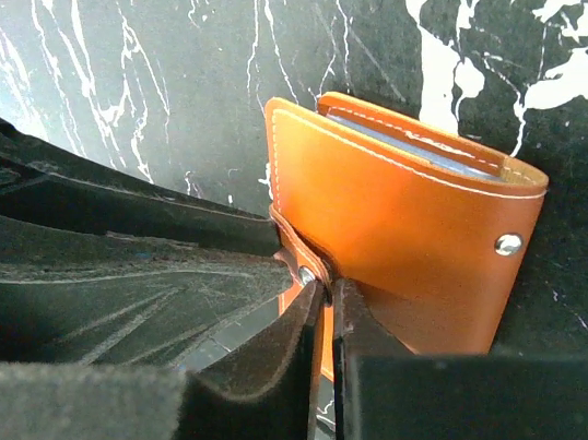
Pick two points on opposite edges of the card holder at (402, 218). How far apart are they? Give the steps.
Real span: about 7.9 cm
Opposite edges: (270, 180), (517, 274)
Apparent span = sqrt((517 - 270)^2 + (274 - 180)^2) = 264 px
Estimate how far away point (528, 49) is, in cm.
10.2
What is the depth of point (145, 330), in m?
0.13
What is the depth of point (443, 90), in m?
0.12
